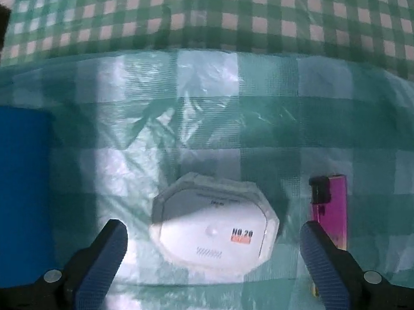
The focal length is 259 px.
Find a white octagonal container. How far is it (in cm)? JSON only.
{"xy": [214, 228], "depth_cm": 13.0}
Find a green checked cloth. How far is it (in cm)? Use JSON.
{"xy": [266, 145], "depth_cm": 14.4}
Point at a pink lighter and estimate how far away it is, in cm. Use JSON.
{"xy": [329, 209], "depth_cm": 13.4}
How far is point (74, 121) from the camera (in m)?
0.152
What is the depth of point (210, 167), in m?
0.148
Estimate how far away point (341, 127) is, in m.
0.139
